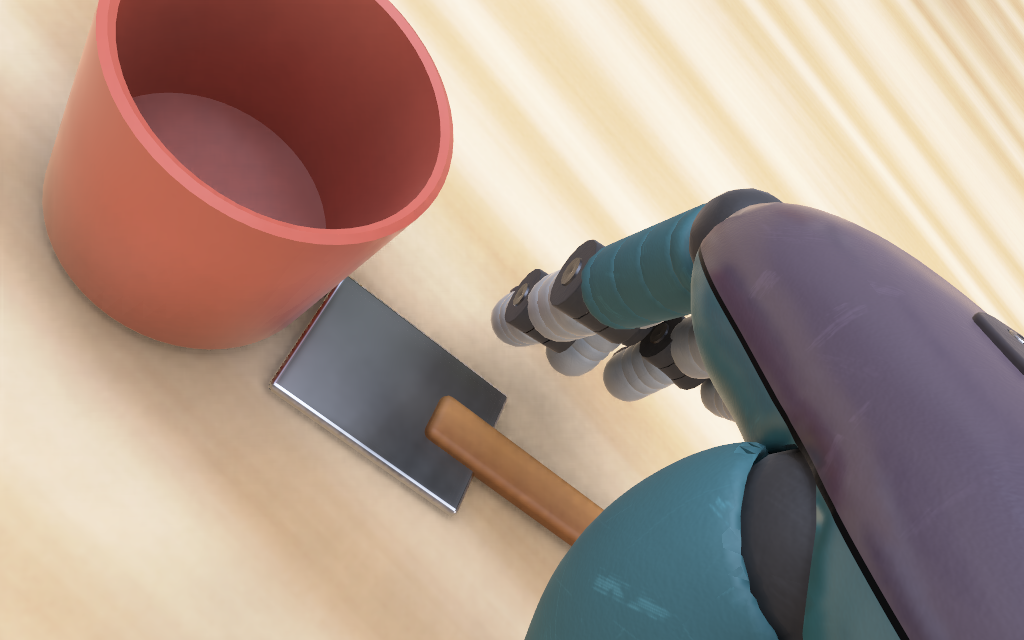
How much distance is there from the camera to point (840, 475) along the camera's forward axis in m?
0.090

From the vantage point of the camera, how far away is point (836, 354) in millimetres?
100

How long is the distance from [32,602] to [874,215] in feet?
1.169

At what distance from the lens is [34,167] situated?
19.5 centimetres

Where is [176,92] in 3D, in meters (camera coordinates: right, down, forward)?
(-0.078, -0.053, 0.212)

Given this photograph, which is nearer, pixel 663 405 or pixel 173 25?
pixel 173 25

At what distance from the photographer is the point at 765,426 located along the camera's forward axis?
0.105 meters

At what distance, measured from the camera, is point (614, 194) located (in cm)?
30.5

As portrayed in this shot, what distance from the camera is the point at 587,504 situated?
0.240 metres

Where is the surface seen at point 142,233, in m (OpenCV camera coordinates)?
(-0.065, -0.015, 0.162)

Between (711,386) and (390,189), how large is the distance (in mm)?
89

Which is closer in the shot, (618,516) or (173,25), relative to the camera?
(618,516)

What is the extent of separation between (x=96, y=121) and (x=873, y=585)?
0.448 ft

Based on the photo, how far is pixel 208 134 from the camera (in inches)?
8.37

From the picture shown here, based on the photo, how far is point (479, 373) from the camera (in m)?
0.244

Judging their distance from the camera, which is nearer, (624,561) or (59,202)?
(624,561)

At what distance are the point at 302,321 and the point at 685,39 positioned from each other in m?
0.222

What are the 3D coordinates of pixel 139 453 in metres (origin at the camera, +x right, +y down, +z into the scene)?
(-0.076, 0.027, 0.186)

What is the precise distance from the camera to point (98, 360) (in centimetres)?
18.8

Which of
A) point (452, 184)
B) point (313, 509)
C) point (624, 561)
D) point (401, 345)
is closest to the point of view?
point (624, 561)

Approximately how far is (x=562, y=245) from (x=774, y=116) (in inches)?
6.09

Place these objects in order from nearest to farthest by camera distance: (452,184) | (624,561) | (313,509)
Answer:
(624,561) < (313,509) < (452,184)

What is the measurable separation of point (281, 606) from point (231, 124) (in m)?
0.111
